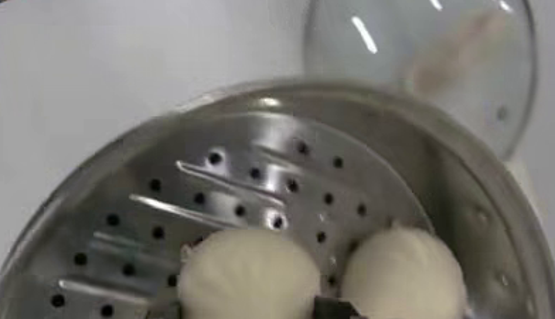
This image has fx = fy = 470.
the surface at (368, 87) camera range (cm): 21.1
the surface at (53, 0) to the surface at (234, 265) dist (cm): 27.5
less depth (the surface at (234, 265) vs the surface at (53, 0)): surface at (234, 265)
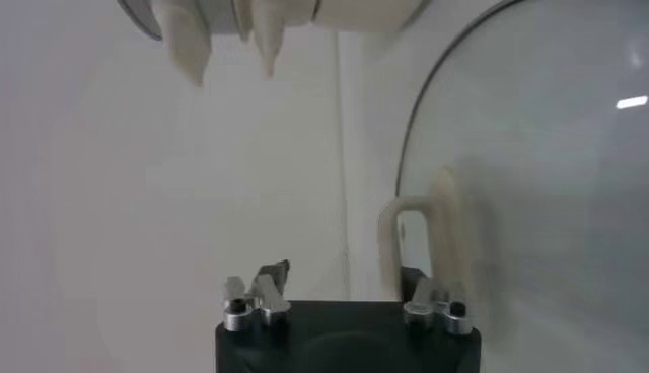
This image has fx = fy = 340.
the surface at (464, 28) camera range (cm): 18.4
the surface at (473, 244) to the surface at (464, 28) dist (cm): 13.7
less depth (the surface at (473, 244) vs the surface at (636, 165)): surface at (636, 165)
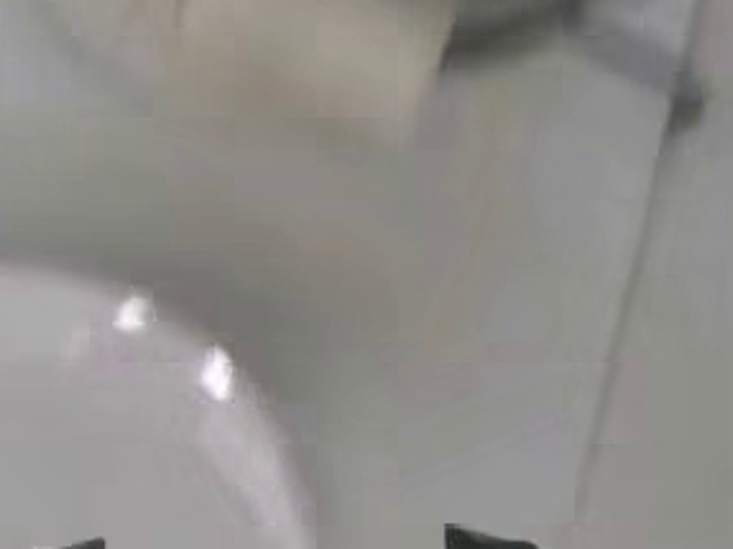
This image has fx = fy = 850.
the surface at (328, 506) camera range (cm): 44.0
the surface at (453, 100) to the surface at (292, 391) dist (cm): 18.6
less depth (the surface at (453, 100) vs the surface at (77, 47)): surface at (77, 47)
